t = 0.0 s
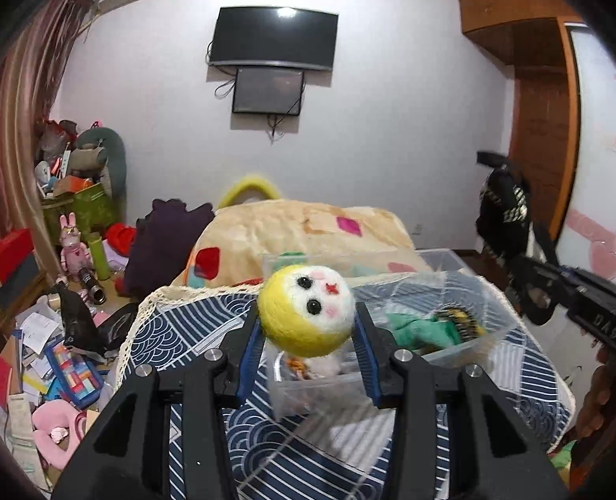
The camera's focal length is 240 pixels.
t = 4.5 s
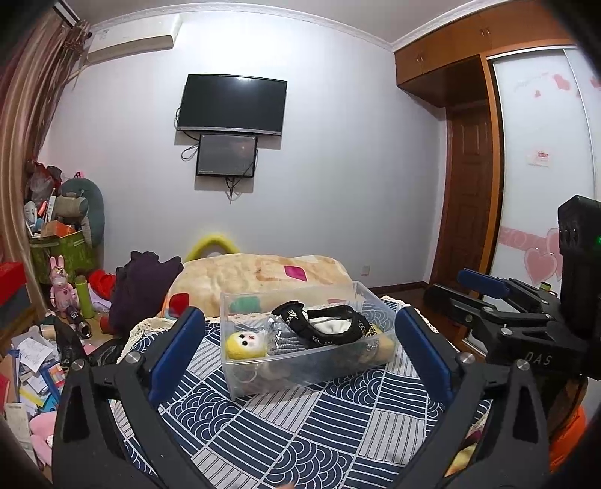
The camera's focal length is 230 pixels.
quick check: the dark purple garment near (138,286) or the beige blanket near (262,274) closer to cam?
The dark purple garment
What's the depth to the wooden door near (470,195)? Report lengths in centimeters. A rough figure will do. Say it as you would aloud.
One hundred seventy-four centimetres
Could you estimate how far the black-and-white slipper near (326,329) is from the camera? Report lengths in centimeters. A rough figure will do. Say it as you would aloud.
Twenty-seven centimetres
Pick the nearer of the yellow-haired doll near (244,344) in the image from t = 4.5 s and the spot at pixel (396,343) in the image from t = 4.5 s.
The yellow-haired doll near (244,344) in the image from t = 4.5 s
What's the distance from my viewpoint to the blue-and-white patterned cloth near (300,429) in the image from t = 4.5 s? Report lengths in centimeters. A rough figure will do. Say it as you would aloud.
Twenty centimetres
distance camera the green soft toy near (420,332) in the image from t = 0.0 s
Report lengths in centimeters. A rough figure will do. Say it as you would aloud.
Twenty centimetres
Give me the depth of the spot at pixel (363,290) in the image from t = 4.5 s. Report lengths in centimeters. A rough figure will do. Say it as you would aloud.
Forty-one centimetres
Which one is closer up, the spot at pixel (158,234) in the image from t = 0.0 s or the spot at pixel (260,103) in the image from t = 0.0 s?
The spot at pixel (158,234) in the image from t = 0.0 s
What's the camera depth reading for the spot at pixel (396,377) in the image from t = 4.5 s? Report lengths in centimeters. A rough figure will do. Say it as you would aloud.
Twenty-eight centimetres
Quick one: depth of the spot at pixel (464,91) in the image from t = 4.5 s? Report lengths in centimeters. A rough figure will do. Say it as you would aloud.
One hundred thirty-six centimetres
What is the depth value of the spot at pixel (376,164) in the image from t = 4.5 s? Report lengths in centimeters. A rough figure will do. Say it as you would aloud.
One hundred eighty-two centimetres
